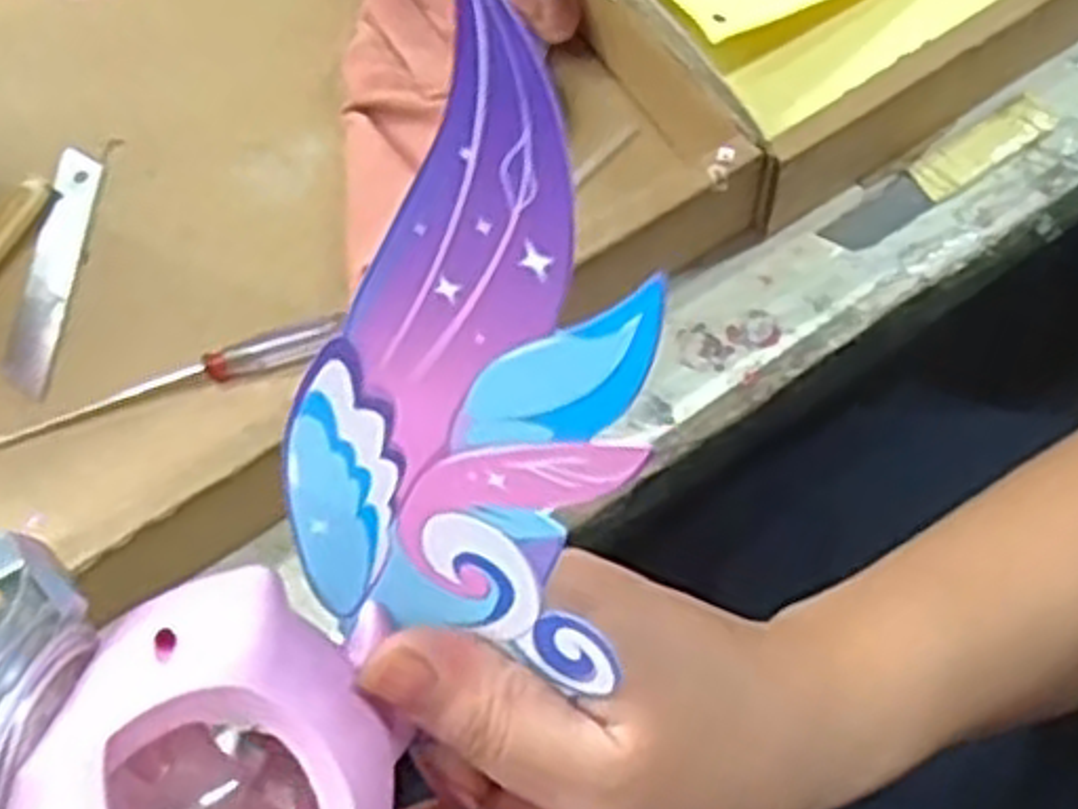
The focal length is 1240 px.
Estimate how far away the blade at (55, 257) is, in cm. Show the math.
Opposite edges: (85, 153), (20, 391)
True size ≈ 9.1 cm
Size in the image = √((85 − 20)² + (391 − 153)²) = 247 px
Distance = focal length × true size / size in the image = 1240 × 9.1 / 247 = 45.7 cm
